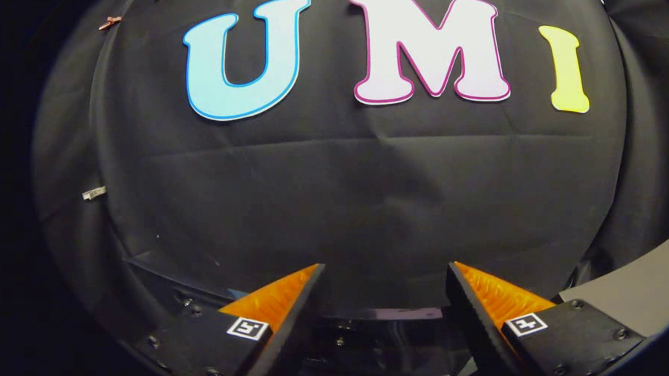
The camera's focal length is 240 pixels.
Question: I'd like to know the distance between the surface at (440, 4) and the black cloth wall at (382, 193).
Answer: ~20.2 in

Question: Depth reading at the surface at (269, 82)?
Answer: ~17.8 in

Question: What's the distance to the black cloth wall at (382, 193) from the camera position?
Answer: ~19.6 in

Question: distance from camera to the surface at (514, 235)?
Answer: ~19.4 in

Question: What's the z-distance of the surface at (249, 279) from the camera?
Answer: ~24.5 in

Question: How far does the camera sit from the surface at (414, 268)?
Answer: ~21.6 in

